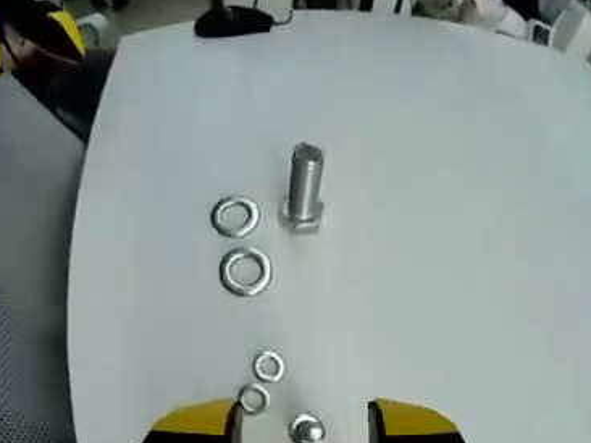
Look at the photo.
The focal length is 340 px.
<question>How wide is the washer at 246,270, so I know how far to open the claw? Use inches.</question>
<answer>1.4 in</answer>
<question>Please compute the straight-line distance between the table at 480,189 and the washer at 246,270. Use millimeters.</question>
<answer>228 mm</answer>
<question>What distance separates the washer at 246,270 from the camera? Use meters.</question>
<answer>0.232 m</answer>
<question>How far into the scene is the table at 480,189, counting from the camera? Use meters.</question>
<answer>0.284 m</answer>
